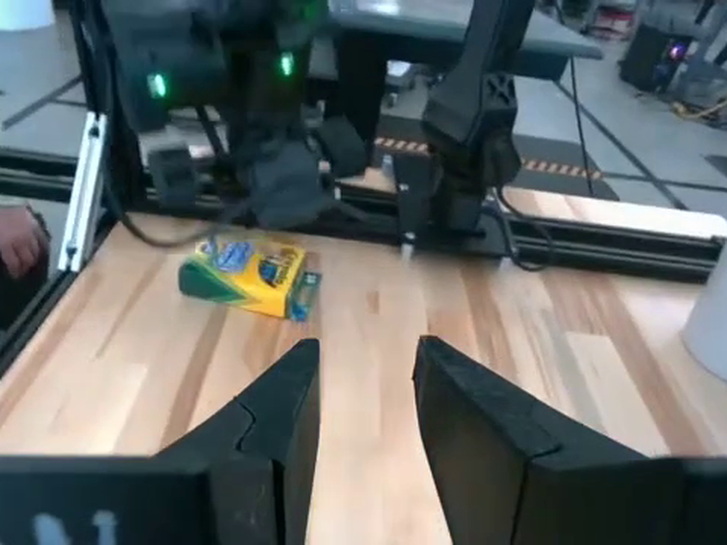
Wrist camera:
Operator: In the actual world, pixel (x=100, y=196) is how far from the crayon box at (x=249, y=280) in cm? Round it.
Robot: 18
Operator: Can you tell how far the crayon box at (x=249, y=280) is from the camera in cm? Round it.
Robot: 42
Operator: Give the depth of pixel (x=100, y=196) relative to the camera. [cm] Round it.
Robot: 45
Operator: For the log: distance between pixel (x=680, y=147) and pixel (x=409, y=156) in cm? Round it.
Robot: 333
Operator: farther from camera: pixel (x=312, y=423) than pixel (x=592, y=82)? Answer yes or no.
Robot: no
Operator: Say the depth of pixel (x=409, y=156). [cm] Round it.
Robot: 65
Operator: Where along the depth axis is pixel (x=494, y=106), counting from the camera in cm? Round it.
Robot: 45
